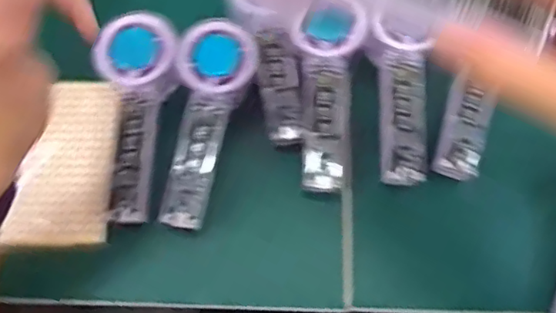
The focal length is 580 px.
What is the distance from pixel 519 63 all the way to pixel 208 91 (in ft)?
0.790

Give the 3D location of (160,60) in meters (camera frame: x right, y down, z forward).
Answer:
(-0.085, -0.071, 0.417)

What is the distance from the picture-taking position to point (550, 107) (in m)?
0.221

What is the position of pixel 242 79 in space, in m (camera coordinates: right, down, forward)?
(-0.025, -0.057, 0.418)

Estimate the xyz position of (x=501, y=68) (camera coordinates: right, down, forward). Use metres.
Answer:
(0.090, -0.036, 0.229)

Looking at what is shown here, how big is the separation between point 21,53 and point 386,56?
0.879 feet

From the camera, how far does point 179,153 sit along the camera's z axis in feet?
1.379

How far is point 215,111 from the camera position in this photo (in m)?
0.423

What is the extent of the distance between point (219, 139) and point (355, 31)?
12.8 cm

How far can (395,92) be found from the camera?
0.433 metres

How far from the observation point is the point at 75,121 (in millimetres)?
455

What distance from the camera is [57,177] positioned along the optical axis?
44.8cm

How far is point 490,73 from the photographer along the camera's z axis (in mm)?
232

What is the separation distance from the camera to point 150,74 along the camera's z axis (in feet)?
1.370

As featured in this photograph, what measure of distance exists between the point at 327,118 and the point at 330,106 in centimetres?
1.0

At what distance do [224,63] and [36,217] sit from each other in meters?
0.180

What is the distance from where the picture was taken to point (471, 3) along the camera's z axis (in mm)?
235
